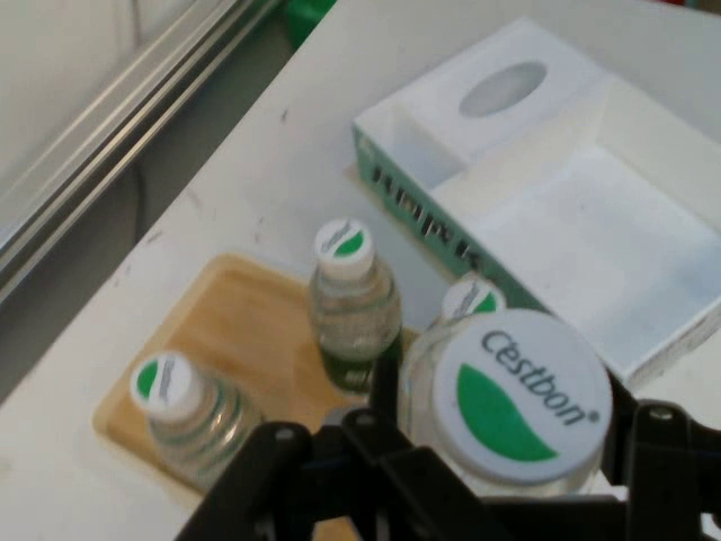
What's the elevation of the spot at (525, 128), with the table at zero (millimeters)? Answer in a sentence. Relative to the table, the height of the spot at (525, 128) is 76 mm.
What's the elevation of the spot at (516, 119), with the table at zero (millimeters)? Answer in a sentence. Relative to the table, the height of the spot at (516, 119) is 75 mm.
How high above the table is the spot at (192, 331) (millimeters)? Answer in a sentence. The spot at (192, 331) is 0 mm above the table.
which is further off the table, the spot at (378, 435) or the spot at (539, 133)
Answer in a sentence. Of the spot at (378, 435) and the spot at (539, 133), the spot at (378, 435) is higher.
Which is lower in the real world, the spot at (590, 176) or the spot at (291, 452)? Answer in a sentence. Of the spot at (590, 176) and the spot at (291, 452), the spot at (590, 176) is lower.
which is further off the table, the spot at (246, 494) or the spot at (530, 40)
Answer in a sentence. The one that's higher is the spot at (246, 494).
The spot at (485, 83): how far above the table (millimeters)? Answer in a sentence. Relative to the table, the height of the spot at (485, 83) is 71 mm.
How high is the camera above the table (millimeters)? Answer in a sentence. The camera is 487 mm above the table.
